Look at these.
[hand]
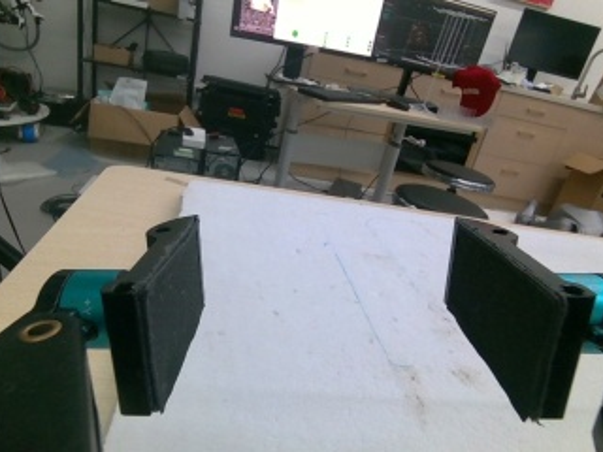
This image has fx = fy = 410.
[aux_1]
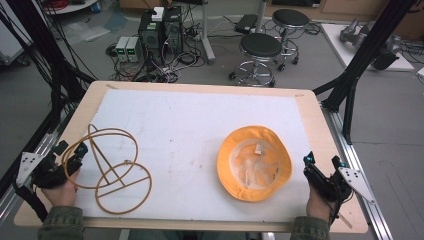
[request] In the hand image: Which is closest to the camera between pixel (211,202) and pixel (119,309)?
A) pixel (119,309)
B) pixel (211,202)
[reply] A
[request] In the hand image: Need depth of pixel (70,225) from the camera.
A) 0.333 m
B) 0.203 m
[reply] A
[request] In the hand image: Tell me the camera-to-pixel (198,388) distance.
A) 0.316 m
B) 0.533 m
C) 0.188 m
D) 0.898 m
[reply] C
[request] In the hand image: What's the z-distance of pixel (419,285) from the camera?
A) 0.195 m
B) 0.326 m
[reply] B
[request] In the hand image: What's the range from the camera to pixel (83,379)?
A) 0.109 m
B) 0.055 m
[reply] B
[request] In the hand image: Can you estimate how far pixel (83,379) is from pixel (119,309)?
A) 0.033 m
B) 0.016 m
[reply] B
